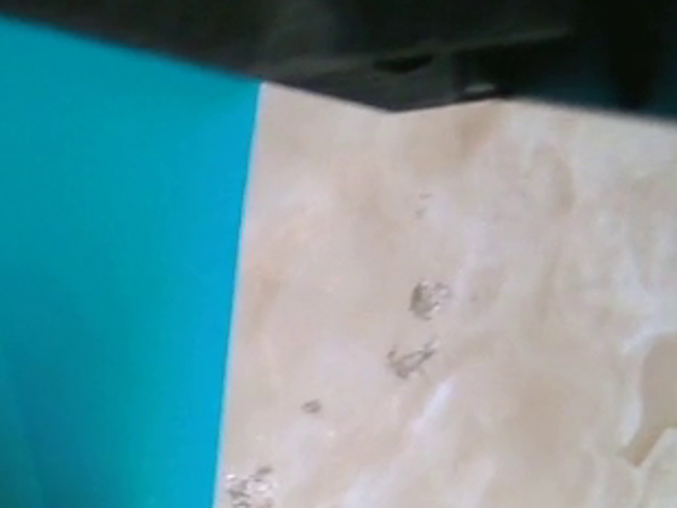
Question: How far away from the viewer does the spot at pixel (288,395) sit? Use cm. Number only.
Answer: 12.1

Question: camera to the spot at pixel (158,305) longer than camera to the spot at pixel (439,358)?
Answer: no

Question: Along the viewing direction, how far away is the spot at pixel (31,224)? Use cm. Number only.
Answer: 8.0

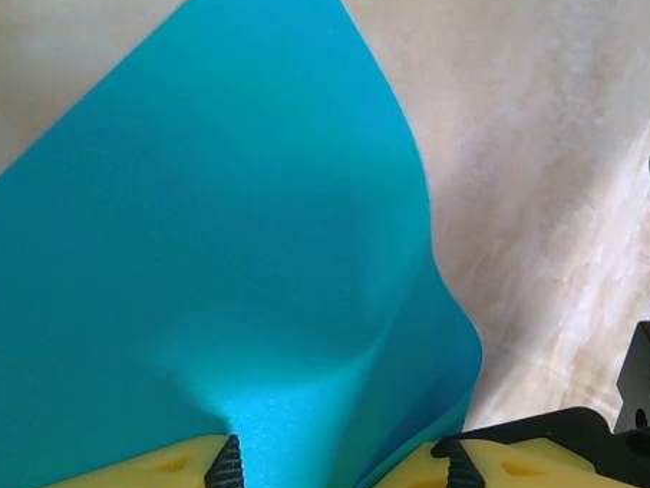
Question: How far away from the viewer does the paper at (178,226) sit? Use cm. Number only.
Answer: 7.5

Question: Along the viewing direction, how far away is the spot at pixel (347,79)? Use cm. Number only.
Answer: 8.9

